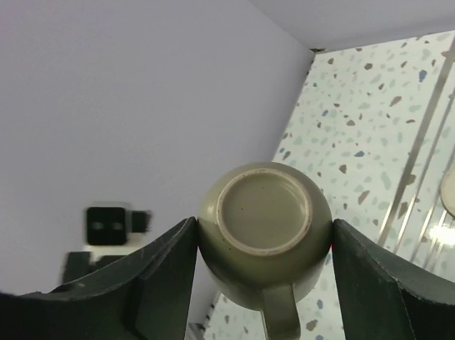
- the round olive-beige handled cup at pixel (263, 212) width: 5.4 cm.
